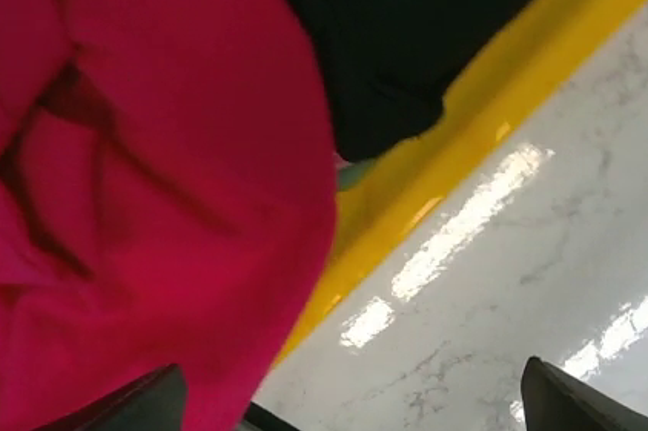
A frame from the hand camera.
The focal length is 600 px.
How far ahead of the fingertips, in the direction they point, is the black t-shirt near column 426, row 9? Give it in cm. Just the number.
7.7
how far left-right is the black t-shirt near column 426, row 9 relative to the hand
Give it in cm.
2.0 right
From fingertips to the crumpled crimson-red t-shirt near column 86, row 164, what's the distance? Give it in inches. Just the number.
3.3
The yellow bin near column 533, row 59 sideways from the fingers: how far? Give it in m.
0.050 right
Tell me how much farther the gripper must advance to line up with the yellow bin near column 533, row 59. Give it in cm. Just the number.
7.5
